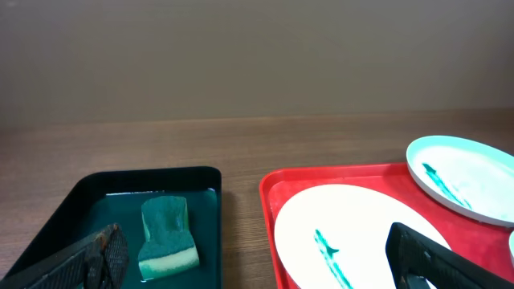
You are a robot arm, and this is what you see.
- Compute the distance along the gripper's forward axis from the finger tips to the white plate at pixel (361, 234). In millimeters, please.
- 161 mm.
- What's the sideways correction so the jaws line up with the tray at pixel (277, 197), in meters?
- Right: 0.028 m.
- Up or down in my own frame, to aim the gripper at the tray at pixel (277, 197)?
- Down.
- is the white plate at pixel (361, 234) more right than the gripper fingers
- Yes.
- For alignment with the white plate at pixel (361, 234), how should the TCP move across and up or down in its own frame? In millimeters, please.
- Right: 124 mm; down: 159 mm.
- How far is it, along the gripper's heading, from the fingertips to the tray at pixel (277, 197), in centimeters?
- 22.9 cm.
